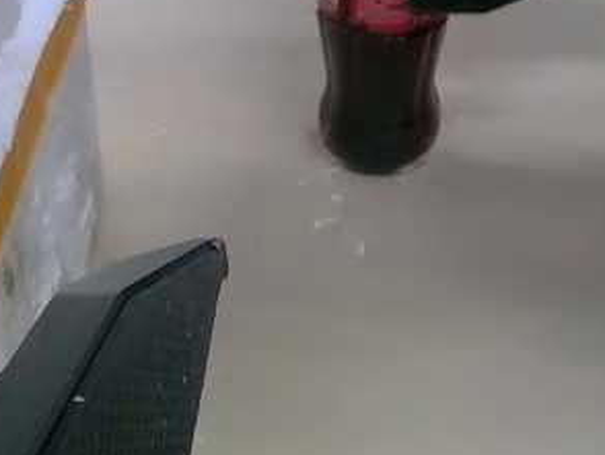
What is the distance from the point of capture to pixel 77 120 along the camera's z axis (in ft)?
1.000

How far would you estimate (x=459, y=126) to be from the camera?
15.50 inches

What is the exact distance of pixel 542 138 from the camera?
38.5 cm

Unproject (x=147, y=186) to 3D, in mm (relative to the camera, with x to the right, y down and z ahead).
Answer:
(-67, -18, 370)

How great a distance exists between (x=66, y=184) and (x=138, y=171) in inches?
3.39

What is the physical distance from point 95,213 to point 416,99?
140mm

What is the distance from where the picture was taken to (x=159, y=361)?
0.084m

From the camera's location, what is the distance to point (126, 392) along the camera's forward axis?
7.6cm

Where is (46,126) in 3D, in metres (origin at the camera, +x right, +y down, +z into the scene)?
(-0.078, -0.031, 0.266)

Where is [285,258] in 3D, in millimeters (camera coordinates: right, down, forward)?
(-6, 13, 336)

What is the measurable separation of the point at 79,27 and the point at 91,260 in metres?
0.088

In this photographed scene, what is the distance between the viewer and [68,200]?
295 mm

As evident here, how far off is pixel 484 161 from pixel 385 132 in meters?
0.053

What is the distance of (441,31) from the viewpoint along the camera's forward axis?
333 millimetres

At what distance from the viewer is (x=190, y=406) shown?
3.68 inches

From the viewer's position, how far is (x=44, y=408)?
0.218ft
